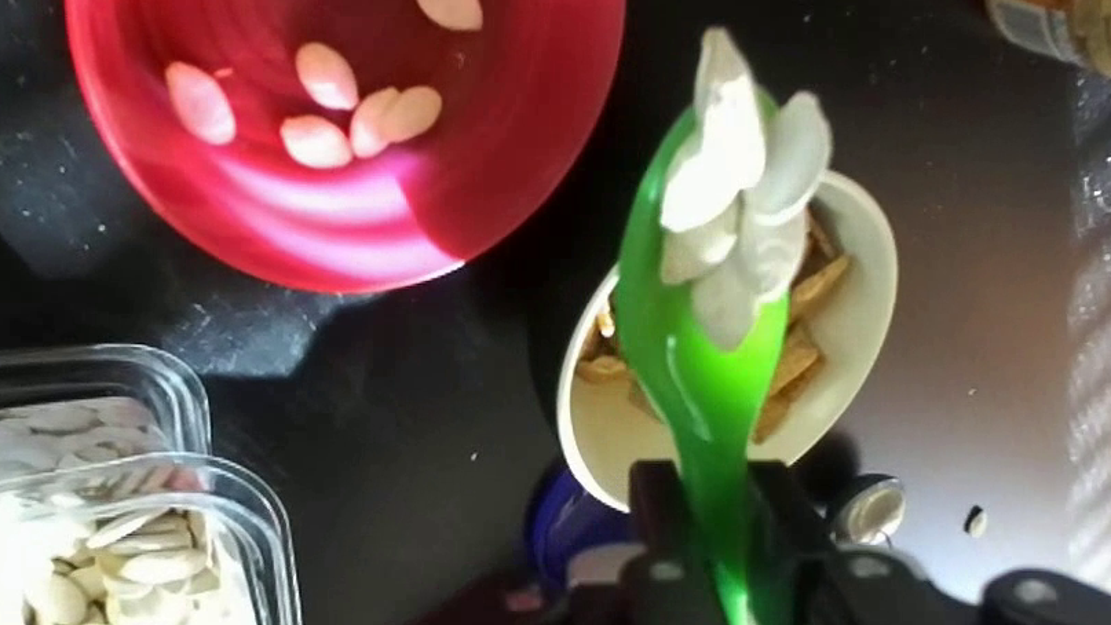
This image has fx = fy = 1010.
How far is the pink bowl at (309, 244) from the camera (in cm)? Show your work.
Physical span ≈ 11.7 cm
Opposite edges: (84, 100), (605, 100)
Span in pixels = 605 − 84 = 521 px
Distance = focal length × physical span / span in pixels = 1010 × 11.7 / 521 = 22.7 cm
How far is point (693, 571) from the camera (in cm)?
12.7
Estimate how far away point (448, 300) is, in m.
0.317
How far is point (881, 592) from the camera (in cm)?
12.3
